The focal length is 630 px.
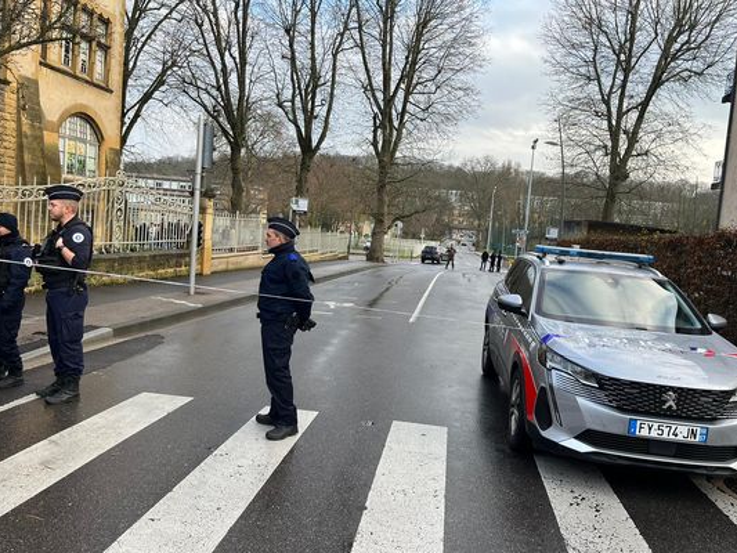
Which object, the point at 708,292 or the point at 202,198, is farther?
the point at 202,198

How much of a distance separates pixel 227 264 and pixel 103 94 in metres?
9.19

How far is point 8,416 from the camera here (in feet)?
18.0

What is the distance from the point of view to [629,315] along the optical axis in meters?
5.71

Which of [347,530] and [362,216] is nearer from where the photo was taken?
[347,530]

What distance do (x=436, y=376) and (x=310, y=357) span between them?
180 centimetres

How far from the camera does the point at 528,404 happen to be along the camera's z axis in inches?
193

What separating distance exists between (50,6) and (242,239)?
15512 mm

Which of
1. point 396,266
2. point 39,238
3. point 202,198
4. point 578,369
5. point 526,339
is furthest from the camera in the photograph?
point 396,266

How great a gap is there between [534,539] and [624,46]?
3388 centimetres

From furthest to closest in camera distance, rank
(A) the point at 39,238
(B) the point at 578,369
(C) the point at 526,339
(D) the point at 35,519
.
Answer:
(A) the point at 39,238 → (C) the point at 526,339 → (B) the point at 578,369 → (D) the point at 35,519

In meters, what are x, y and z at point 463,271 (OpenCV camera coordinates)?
(6.10, -0.31, 40.37)

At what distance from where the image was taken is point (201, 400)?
6.28 m

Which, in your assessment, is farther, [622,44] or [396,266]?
[396,266]

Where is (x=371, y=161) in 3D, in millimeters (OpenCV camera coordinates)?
(222, -8796, 48327)

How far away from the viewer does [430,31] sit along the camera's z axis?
1543 inches

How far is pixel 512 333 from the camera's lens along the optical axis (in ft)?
19.8

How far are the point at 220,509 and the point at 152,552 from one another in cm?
59

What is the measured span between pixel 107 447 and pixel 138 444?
0.23 metres

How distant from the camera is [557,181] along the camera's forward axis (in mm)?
51438

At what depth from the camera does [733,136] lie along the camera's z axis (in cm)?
1974

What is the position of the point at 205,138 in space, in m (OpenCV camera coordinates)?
(-3.60, -3.04, 14.11)

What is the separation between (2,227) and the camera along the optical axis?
6.33 metres
